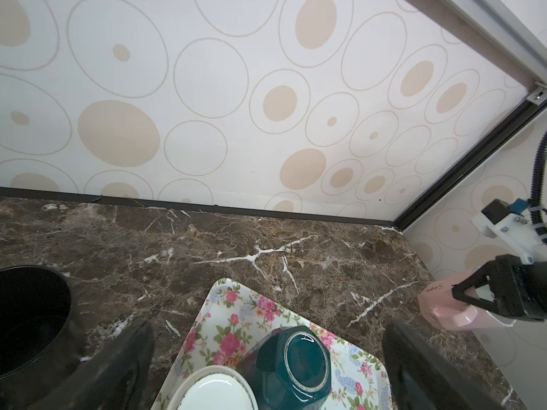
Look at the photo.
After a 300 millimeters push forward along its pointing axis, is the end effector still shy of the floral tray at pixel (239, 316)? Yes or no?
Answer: no
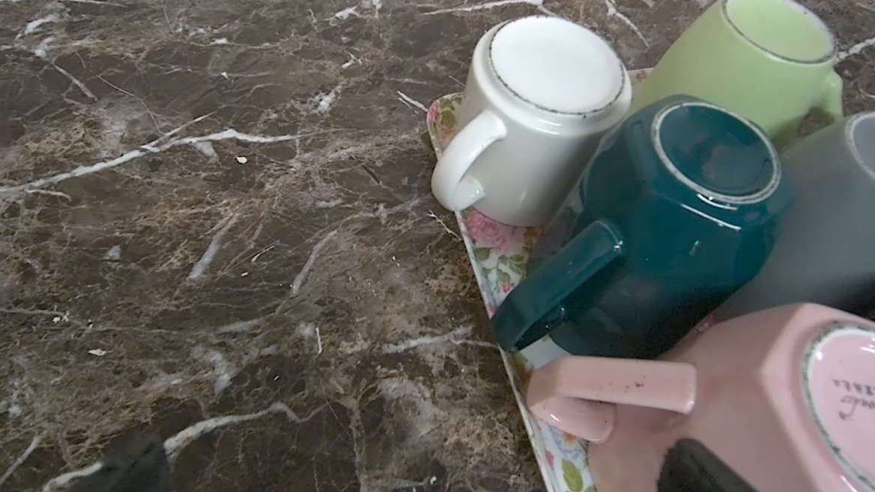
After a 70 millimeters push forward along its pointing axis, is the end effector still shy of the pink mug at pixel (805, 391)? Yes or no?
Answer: no
